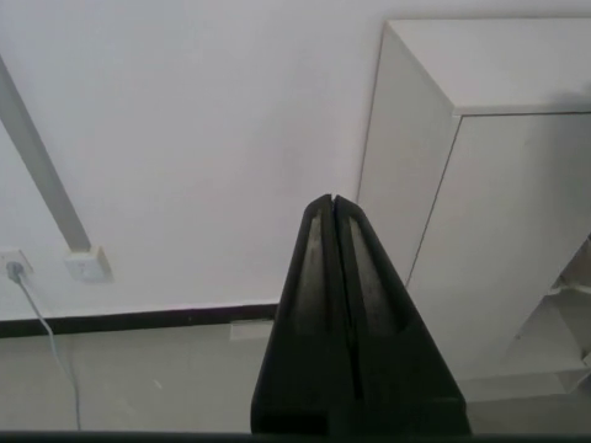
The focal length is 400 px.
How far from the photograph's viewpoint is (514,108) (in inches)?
15.81

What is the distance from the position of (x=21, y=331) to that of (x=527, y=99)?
49.27 inches

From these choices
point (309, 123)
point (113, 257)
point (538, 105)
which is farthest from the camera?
point (113, 257)

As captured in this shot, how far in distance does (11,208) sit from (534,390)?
4.190 feet

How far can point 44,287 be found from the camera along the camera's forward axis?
0.978 meters

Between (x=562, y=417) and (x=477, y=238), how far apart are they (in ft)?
2.527

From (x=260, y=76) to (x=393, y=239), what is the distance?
0.341m

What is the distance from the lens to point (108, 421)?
3.132 ft

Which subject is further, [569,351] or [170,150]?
[569,351]

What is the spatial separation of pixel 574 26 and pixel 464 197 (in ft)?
1.091

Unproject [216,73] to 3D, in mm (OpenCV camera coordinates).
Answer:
(-127, -240, 660)

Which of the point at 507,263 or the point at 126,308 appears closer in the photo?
the point at 507,263

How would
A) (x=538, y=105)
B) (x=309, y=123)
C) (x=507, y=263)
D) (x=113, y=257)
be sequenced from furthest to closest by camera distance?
(x=113, y=257)
(x=309, y=123)
(x=507, y=263)
(x=538, y=105)

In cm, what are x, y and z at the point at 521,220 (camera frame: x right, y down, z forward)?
(29.3, -0.1, 52.0)

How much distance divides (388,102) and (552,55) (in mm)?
218

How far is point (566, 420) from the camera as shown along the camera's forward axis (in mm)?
980

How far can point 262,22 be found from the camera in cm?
61.6

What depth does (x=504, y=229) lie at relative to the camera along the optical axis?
1.730 feet

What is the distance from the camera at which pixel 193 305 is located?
3.522 feet

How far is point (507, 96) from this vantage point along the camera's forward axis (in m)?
0.409

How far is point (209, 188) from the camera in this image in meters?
0.817

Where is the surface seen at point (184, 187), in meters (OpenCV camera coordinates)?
(-0.219, -0.067, 0.809)

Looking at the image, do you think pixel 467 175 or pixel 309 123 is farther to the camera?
pixel 309 123
